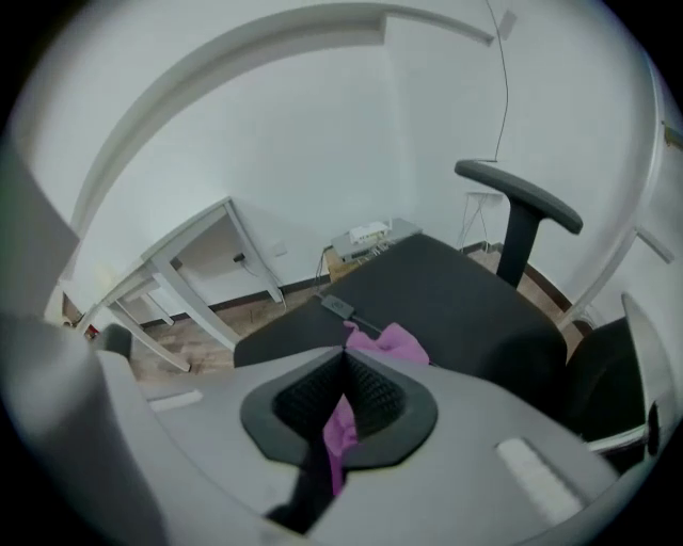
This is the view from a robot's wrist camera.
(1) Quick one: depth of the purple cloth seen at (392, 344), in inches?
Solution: Approx. 7.8 in
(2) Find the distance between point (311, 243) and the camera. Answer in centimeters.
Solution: Approx. 94.6 cm
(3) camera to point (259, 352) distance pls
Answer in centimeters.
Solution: Approx. 23.8 cm
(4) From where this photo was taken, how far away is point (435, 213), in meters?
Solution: Approx. 0.856 m
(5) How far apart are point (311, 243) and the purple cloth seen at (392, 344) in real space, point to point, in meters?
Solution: Approx. 0.833 m
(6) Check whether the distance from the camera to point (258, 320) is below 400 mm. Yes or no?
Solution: No
